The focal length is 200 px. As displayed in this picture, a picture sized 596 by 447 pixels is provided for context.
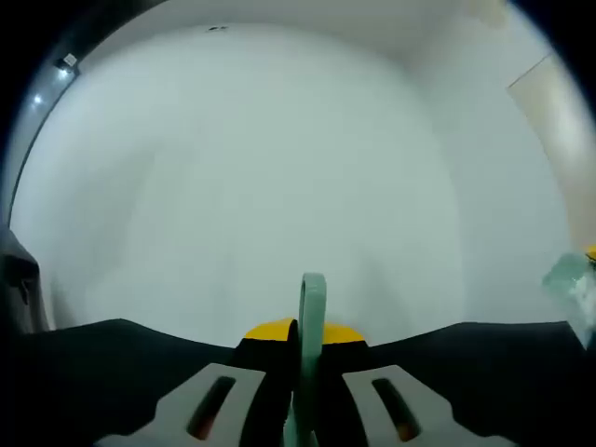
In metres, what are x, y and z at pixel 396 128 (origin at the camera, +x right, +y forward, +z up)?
(0.394, 0.694, 0.432)

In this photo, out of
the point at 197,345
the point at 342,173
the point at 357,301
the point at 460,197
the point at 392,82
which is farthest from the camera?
the point at 392,82

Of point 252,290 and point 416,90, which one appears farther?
point 416,90

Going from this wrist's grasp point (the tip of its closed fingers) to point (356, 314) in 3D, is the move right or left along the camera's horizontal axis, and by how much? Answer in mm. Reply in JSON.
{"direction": "right", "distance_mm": 143}

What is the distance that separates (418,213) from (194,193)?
71.6 centimetres

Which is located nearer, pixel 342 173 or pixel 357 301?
pixel 357 301

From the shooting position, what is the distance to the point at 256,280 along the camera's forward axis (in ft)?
1.473

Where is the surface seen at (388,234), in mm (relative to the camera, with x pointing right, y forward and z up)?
(258, 563, -12)

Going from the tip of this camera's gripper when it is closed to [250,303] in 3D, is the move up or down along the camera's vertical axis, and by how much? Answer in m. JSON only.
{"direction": "down", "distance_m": 0.123}

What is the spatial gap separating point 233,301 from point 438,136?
1.198m

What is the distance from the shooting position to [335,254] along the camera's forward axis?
0.509 metres

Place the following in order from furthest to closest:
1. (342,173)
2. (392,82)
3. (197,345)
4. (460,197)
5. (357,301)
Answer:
(392,82) → (460,197) → (342,173) → (357,301) → (197,345)

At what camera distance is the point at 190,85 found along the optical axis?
20.56 inches

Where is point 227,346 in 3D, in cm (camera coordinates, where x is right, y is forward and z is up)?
(-18.5, 39.1, -28.3)

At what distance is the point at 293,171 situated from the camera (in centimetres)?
53.3

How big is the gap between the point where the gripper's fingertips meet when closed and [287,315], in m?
0.359

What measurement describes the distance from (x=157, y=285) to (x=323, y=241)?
45.3 centimetres

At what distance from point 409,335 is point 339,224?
1.428 ft

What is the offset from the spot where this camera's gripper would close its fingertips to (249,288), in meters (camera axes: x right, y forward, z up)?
(-0.128, 0.316, -0.087)

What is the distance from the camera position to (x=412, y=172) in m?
0.652

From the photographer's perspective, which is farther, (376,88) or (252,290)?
(376,88)

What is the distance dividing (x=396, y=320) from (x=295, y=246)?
15.13 inches

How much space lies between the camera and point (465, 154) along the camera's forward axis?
2.127 ft

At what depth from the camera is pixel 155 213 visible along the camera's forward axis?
0.418 meters

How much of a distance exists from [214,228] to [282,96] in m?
0.522

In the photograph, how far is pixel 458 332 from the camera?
441mm

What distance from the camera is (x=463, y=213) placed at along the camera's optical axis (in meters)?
0.677
